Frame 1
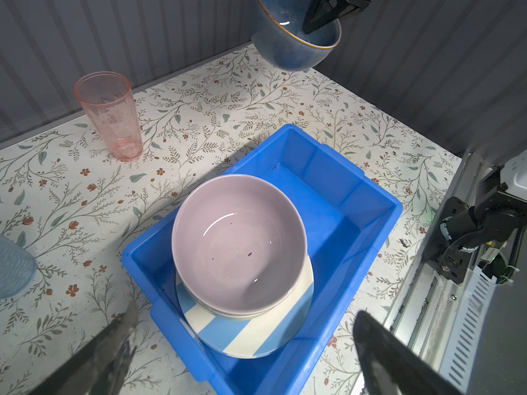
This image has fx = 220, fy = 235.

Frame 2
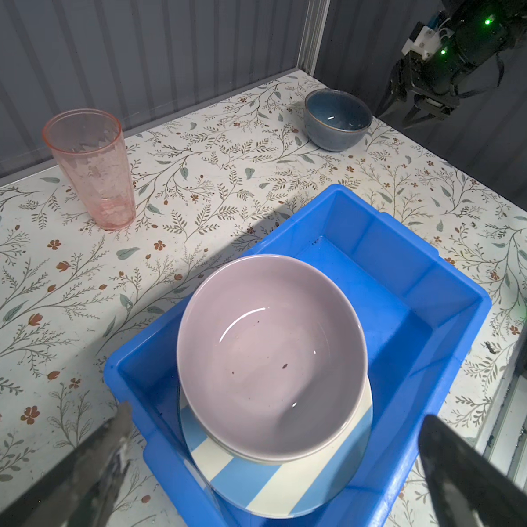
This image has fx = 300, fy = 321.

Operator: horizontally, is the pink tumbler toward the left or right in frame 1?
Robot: Left.
